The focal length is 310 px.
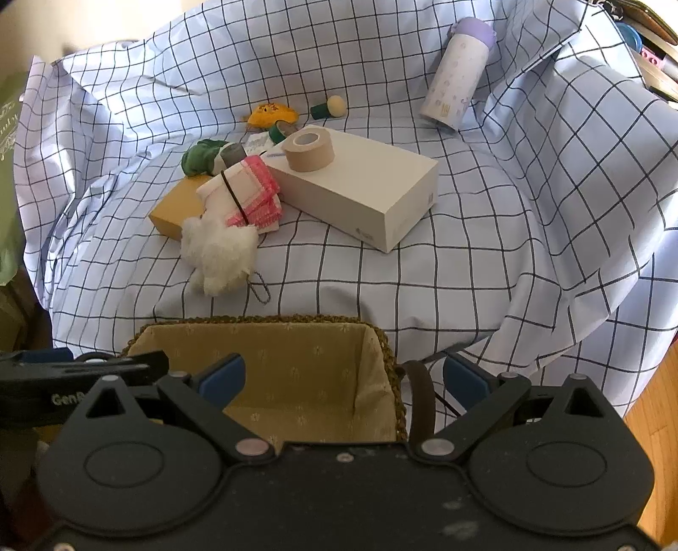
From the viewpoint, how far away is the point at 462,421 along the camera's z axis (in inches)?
2.47

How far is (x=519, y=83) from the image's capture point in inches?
11.68

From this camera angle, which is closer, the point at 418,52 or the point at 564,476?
the point at 564,476

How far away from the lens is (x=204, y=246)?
0.252 metres

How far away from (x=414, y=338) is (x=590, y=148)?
0.241m

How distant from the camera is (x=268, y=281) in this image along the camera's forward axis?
11.24 inches

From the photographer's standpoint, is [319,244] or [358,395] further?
[319,244]

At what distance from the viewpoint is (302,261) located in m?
0.287

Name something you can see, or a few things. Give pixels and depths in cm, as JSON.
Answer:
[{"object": "yellow box", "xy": [177, 208], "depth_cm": 32.4}, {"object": "woven basket", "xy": [254, 320], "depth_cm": 26.0}, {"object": "white plush toy", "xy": [220, 250], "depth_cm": 24.0}, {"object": "yellow plush", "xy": [273, 114], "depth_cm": 41.9}, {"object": "green-capped peg", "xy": [329, 108], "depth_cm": 45.5}, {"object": "white box", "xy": [360, 194], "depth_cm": 26.4}]

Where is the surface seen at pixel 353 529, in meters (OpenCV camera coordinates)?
(0.001, 0.037, 0.037)

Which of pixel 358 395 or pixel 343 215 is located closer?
pixel 358 395

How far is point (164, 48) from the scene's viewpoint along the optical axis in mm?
363

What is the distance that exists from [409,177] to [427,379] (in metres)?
0.178

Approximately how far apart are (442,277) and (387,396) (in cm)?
12.3

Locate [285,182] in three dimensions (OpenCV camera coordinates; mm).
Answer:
(-64, -102, 313)

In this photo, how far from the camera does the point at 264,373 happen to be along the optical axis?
266 millimetres

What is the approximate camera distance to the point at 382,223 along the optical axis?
0.840ft

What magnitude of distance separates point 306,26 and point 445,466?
54.9 cm
